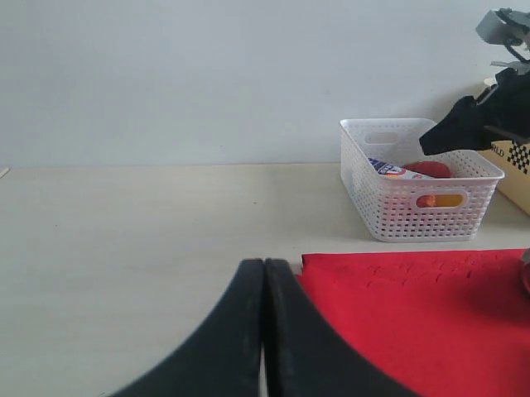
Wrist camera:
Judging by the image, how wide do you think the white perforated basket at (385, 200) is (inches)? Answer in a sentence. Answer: The width of the white perforated basket at (385, 200) is 8.1 in.
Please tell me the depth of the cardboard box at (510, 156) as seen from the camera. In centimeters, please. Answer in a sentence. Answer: Relative to the camera, the cardboard box at (510, 156) sits at a depth of 56.2 cm.
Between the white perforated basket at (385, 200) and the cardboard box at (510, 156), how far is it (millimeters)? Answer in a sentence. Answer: The actual distance between the cardboard box at (510, 156) and the white perforated basket at (385, 200) is close to 235 mm.
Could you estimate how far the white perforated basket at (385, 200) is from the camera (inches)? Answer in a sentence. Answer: The white perforated basket at (385, 200) lies at roughly 17.8 in from the camera.
